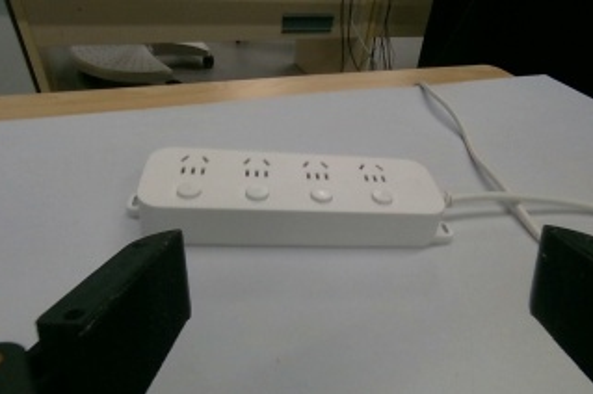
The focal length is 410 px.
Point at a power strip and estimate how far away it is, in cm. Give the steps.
Pixel: (289, 197)
Endpoints: (136, 193), (447, 207)
Size in the image = √((447 - 136)² + (207 - 193)²) = 311 px
True size ≈ 19.9 cm
Depth = focal length × true size / size in the image = 410 × 19.9 / 311 = 26.2 cm
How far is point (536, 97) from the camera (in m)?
0.548
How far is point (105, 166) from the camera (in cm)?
30.9
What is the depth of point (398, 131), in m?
0.416
